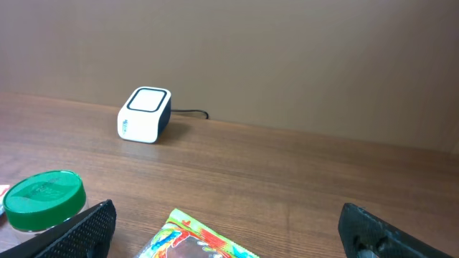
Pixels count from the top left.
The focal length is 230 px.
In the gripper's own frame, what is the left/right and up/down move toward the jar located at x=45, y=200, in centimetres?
Left: 17.6 centimetres; down: 8.4 centimetres
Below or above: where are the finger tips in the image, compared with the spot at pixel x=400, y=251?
Above
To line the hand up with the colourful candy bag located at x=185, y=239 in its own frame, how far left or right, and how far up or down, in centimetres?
Left: 4.6 centimetres; down: 14.2 centimetres
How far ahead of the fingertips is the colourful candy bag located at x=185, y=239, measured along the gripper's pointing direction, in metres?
Approximately 0.105 metres
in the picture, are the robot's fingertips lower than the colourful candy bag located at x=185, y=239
No
